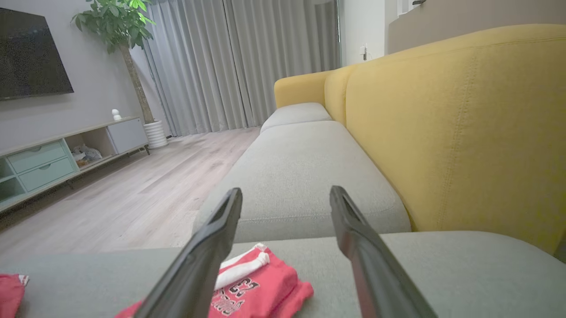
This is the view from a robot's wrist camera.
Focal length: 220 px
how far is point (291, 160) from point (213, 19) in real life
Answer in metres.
3.35
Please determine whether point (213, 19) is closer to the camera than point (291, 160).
No
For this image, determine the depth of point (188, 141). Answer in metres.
3.29
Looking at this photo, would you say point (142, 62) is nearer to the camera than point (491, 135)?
No
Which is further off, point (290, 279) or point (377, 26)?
point (377, 26)
